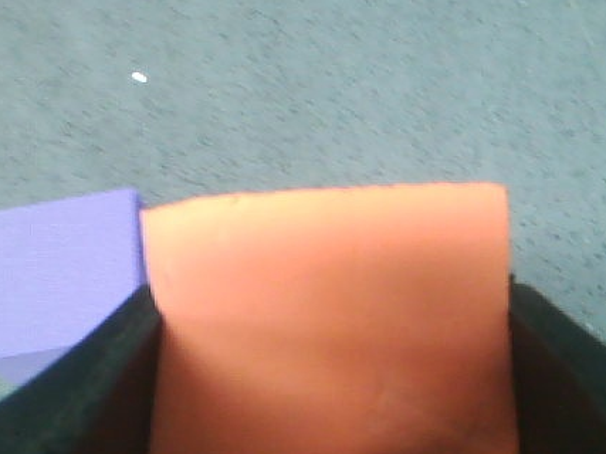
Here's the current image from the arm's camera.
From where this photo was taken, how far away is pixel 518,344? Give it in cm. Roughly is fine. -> I'd estimate 10 centimetres.
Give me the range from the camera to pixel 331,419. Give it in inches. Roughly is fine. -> It's roughly 4 inches from the lens.
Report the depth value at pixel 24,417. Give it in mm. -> It's 79 millimetres away.
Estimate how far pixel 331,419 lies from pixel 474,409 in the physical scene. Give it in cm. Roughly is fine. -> Just about 2 centimetres.
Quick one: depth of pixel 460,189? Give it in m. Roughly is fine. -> I'd say 0.10 metres.
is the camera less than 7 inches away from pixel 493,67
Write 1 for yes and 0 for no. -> 0
